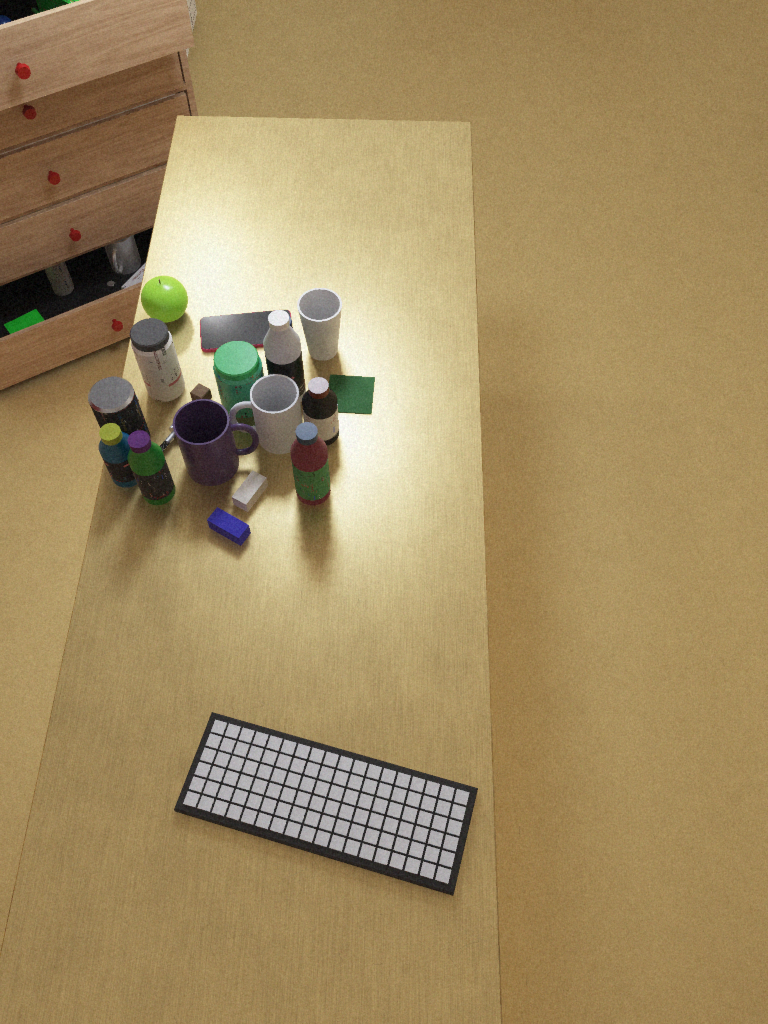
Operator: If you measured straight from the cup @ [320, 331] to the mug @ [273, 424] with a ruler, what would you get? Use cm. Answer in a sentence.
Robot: I get 19 cm.
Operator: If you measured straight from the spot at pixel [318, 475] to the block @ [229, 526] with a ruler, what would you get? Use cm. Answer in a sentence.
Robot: I get 15 cm.
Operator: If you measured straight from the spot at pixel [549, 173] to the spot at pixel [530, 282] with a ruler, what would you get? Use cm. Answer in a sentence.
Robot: I get 44 cm.
